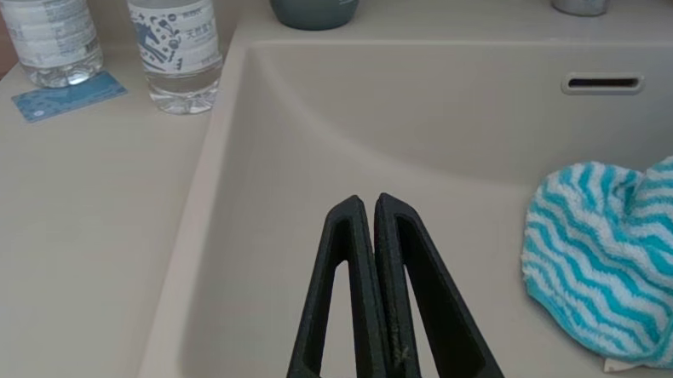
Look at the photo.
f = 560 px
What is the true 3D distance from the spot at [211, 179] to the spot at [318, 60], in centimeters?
21.2
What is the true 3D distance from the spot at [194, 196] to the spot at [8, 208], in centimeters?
18.9
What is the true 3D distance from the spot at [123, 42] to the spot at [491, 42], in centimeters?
36.8
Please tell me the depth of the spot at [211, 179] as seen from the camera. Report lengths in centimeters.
30.6
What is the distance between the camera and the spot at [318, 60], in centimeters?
48.3
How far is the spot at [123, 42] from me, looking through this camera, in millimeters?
582
